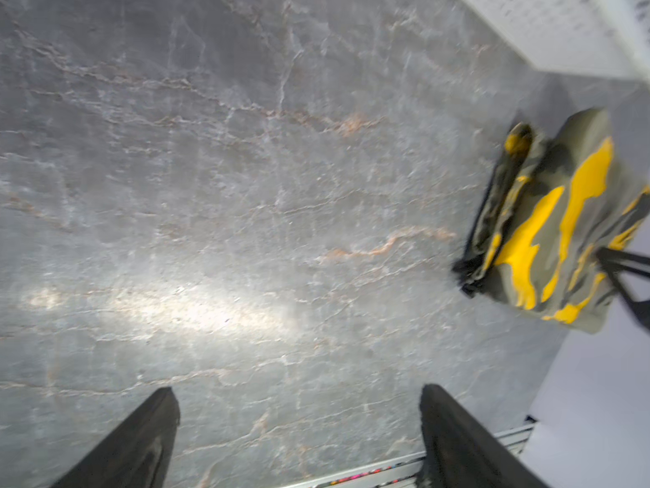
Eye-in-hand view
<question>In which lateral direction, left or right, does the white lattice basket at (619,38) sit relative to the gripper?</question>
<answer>Right.</answer>
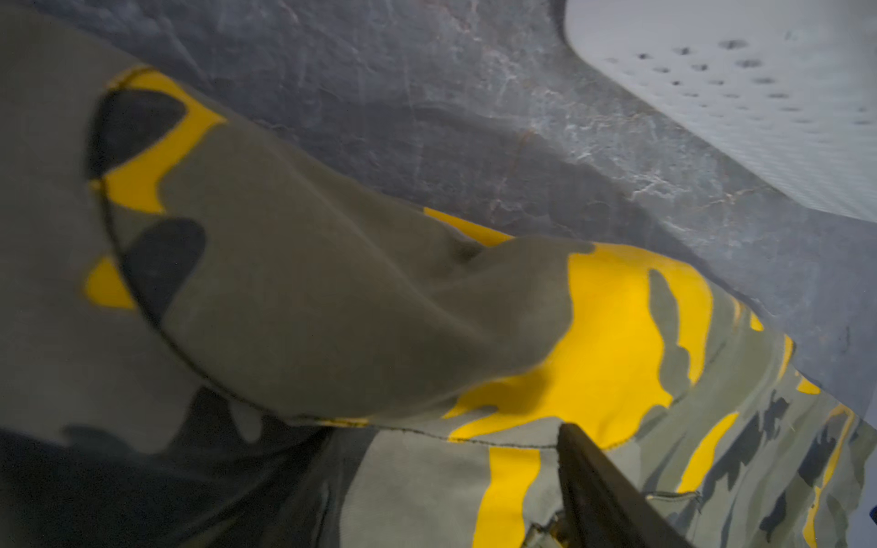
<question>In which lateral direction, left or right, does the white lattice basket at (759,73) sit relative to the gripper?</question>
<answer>Right.</answer>
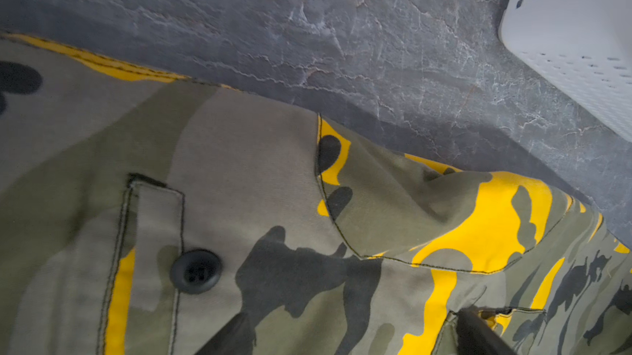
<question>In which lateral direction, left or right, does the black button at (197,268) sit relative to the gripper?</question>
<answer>Left.</answer>
